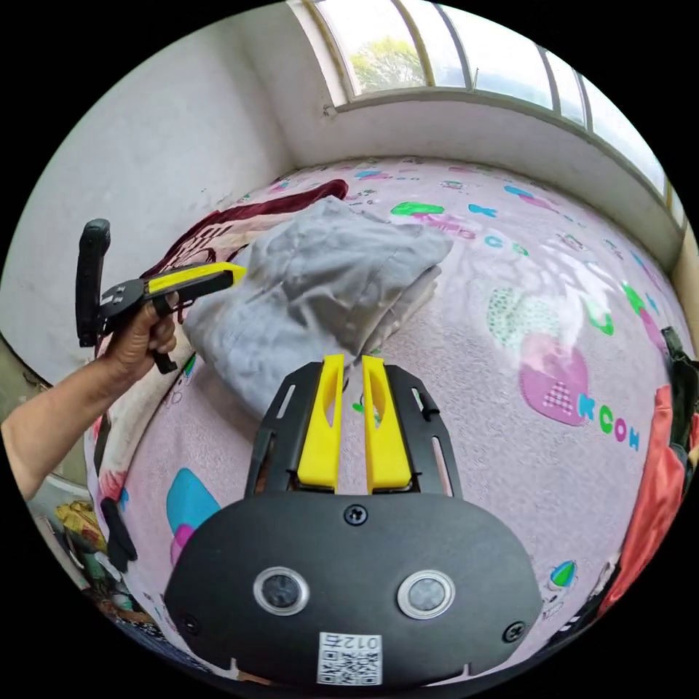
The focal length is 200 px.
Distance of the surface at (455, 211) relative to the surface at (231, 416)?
29.4 inches
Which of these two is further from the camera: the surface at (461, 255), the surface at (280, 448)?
the surface at (461, 255)
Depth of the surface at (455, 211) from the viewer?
18.5 inches
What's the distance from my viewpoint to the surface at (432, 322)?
11.5 inches
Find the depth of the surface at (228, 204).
46.2 inches
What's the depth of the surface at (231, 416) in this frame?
11.1 inches
